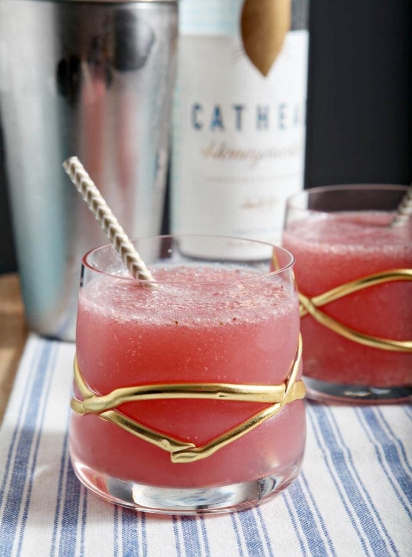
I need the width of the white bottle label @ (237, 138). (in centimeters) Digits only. 7.1
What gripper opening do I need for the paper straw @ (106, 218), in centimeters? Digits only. 0.6
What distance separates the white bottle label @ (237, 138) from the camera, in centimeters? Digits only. 71.3
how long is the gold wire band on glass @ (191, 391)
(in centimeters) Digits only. 8.4
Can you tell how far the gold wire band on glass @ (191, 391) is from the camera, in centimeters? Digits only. 48.0
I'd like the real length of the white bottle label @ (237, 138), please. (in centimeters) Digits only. 11.8
